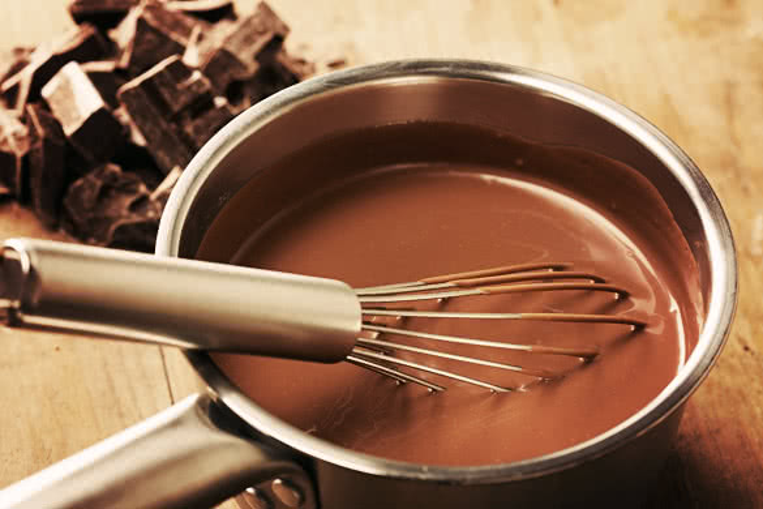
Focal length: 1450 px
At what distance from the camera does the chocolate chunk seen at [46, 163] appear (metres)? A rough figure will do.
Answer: 0.49 metres
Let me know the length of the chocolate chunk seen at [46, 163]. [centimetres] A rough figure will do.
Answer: 4 centimetres
